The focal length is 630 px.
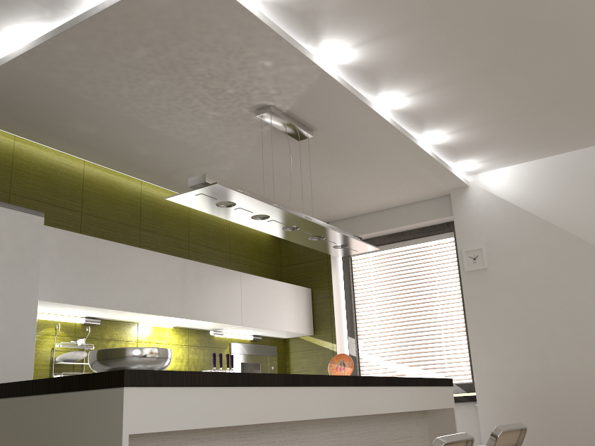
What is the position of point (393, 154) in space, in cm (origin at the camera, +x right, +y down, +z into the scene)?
(68, -48, 439)

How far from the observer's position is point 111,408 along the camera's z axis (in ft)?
6.45

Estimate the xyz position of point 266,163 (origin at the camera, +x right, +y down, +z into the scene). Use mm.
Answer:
(-223, -421, 4444)

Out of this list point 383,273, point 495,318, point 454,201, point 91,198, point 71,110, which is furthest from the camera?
point 383,273

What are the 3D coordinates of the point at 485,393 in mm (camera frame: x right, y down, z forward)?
(1417, 1286, 4699)

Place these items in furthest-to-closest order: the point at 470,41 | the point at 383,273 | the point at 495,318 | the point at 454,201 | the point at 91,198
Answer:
1. the point at 383,273
2. the point at 454,201
3. the point at 495,318
4. the point at 91,198
5. the point at 470,41

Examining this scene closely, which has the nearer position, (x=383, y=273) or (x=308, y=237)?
(x=308, y=237)

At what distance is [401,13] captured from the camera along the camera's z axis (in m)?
2.95

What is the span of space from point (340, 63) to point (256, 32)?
62 cm

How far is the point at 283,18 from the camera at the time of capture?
295 cm

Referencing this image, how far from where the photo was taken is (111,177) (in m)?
4.51

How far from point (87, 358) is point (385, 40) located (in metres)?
2.69

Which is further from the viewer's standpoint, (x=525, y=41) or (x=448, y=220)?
(x=448, y=220)

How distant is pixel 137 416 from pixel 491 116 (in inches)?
120

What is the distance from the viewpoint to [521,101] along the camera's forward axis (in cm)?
389

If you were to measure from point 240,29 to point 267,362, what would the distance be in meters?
3.48

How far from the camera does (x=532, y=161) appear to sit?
4871mm

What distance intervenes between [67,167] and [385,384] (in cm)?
250

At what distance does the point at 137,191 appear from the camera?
4.70 m

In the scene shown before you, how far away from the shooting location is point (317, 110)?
145 inches

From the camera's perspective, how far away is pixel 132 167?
4389mm

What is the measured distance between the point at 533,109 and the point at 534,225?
1.11 m

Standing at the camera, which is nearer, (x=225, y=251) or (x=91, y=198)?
(x=91, y=198)
